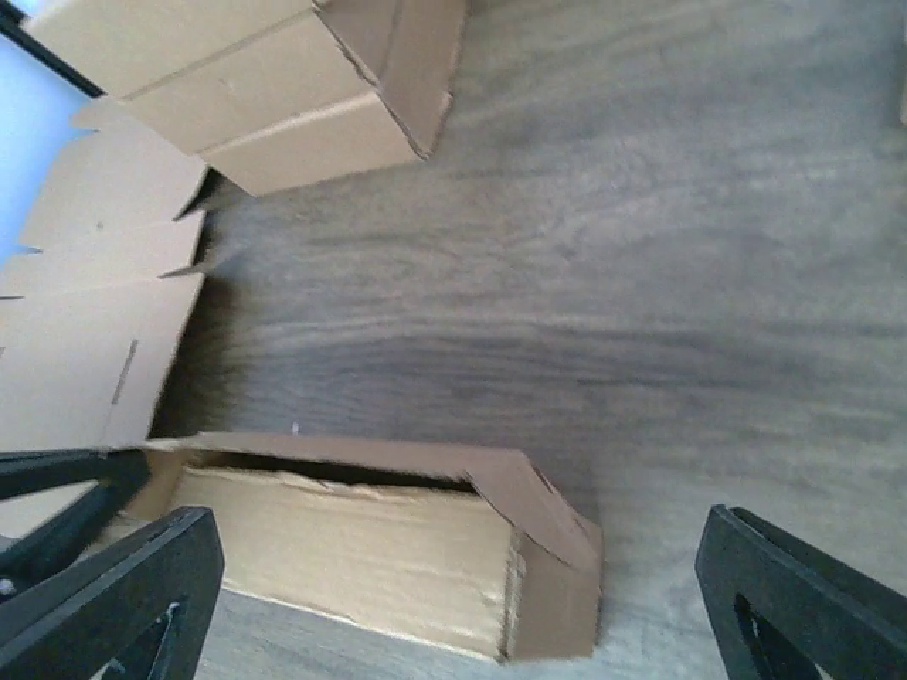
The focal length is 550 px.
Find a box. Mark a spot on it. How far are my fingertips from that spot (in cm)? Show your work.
Where the fingertips would meet: at (459, 539), depth ≈ 9.5 cm
Box: at (442, 546), depth ≈ 17.8 cm
Forward = object depth - fingertip depth = 17.8 - 9.5 = 8.3 cm
Right of the fingertips ≈ -0.4 cm
Down from the fingertips ≈ 3.2 cm
Total distance = √(forward² + right² + down²) = √(8.3² + (-0.4)² + 3.2²) = 8.9 cm
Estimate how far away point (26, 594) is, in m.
0.063
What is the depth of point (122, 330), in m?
0.509
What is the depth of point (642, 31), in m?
0.345
